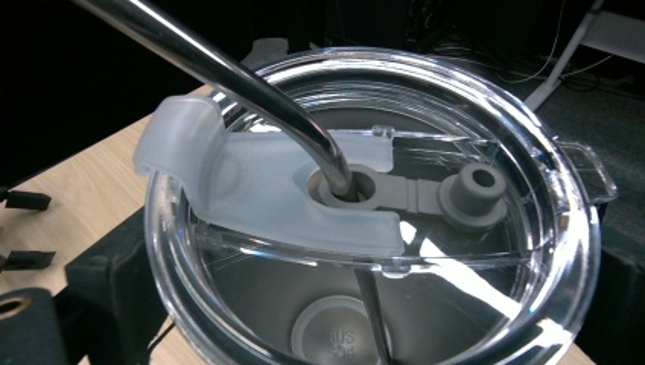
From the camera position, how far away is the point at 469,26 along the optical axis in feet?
5.685

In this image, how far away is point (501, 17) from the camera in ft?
5.093

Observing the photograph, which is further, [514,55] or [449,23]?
[449,23]

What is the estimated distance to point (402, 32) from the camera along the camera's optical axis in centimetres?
146.0

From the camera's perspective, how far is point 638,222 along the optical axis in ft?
3.785

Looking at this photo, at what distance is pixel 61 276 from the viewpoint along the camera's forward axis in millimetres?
379

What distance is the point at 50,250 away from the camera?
1.329 feet

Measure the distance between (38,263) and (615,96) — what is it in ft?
7.246

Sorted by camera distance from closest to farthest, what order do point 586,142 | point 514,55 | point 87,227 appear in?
point 87,227 → point 586,142 → point 514,55

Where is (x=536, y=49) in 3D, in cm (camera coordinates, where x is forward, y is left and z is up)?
(178.4, -116.5, 72.2)

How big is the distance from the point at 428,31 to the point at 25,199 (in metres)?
1.857

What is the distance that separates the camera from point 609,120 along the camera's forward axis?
149.4cm

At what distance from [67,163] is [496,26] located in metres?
1.800

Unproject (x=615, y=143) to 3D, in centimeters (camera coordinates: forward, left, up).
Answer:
(139.9, -125.1, 16.4)

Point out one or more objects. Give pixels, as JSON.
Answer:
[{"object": "metal straw", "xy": [227, 72]}]

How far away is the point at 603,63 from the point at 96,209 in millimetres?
2223

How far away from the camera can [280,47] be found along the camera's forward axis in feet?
5.585

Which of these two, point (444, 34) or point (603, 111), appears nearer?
point (603, 111)
